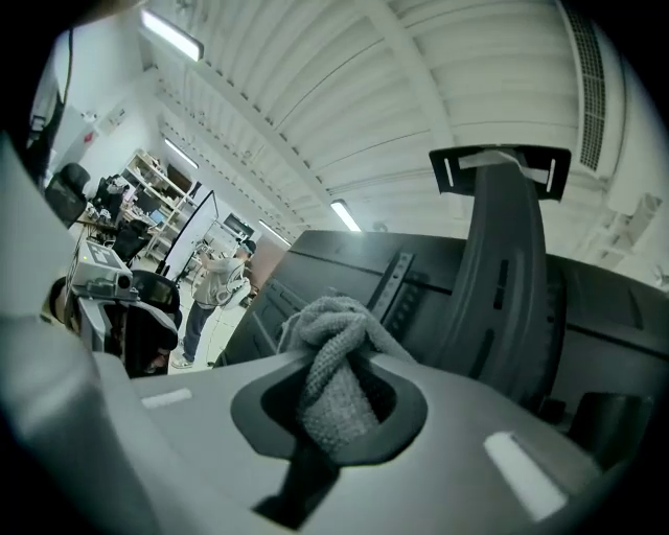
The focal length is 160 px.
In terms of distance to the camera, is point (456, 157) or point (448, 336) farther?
point (456, 157)

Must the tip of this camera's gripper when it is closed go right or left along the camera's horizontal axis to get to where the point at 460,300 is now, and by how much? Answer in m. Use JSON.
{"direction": "right", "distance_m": 0.107}

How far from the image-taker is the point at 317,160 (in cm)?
180.2

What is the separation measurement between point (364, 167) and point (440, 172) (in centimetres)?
158.7

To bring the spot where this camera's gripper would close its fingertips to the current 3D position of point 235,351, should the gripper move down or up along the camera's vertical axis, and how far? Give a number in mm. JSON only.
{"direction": "down", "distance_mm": 224}

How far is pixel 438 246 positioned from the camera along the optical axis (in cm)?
26.2

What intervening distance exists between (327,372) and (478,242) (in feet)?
0.535

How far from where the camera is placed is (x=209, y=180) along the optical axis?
3.393m

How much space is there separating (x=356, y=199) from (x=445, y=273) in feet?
6.973

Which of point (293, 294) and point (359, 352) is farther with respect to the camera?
point (293, 294)

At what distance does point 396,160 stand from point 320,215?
6.431 ft

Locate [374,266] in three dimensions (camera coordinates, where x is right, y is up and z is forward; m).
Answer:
(0.077, 0.000, 0.304)

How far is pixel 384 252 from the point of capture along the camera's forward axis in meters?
0.321

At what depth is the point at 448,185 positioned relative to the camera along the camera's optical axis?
11.20 inches

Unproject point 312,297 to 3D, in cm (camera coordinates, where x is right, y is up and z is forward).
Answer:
(-5.2, -6.8, 34.9)

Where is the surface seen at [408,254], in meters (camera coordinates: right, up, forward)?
(0.112, 0.019, 0.231)

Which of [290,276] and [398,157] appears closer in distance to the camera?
[290,276]

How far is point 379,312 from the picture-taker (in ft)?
0.670

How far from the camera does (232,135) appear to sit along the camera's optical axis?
75.91 inches

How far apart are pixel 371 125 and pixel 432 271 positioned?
5.010 feet

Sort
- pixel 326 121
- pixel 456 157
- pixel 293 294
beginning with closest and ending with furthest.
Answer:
pixel 456 157 < pixel 293 294 < pixel 326 121

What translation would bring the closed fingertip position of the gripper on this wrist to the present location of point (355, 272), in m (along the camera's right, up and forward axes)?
(0.049, 0.042, 0.216)

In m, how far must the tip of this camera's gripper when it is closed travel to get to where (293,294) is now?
0.305

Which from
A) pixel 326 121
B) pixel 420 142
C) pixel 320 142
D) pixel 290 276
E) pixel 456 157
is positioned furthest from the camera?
pixel 320 142

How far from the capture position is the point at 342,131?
127.7 centimetres

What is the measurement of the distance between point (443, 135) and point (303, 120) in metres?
1.387

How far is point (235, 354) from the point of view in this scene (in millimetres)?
422
